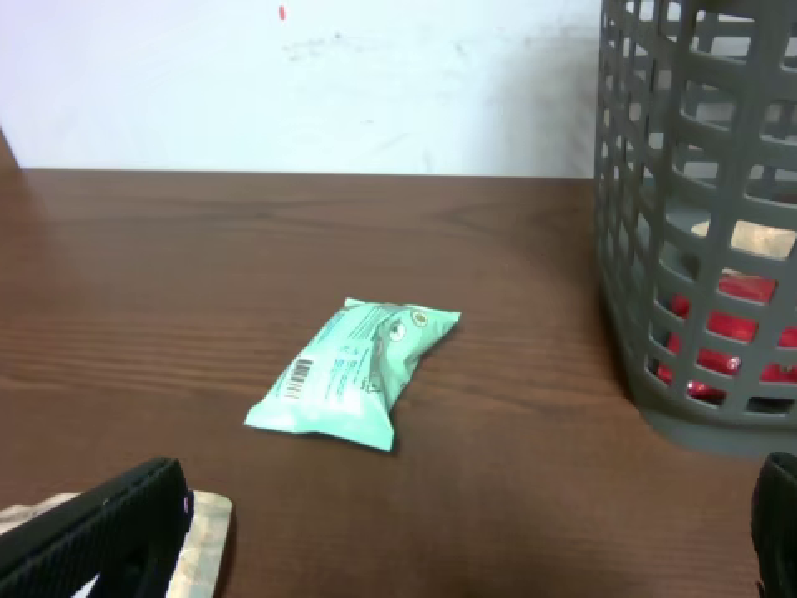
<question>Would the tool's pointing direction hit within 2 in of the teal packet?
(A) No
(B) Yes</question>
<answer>A</answer>
